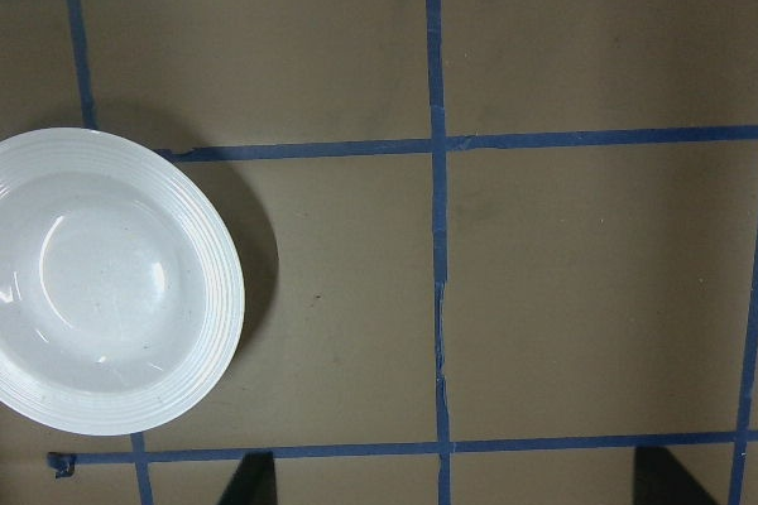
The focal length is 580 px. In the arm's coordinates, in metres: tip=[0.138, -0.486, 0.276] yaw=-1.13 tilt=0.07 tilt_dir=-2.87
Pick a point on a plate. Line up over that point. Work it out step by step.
Plate: at (106, 282)
Spot straight below the gripper: (428, 266)
Offset right in the picture ~ -0.239 m
Offset up in the picture ~ -0.005 m
Picture right, in the arm's axes = (cos(yaw), sin(yaw)) = (cos(-1.13), sin(-1.13)) = (0.427, -0.904)
Picture up, in the arm's axes = (-sin(yaw), cos(yaw)) = (0.904, 0.427)
Move = offset right * picture right + offset up * picture up = -0.239 * (0.427, -0.904) + (-0.005) * (0.904, 0.427) = (-0.107, 0.214) m
Target = tip + move = (0.138, -0.486) + (-0.107, 0.214) = (0.031, -0.272) m
Length of the move = sqrt((-0.107)**2 + 0.214**2) = 0.239 m
Lined up to begin with (within 0.02 m)? 0.239 >= 0.02, so no
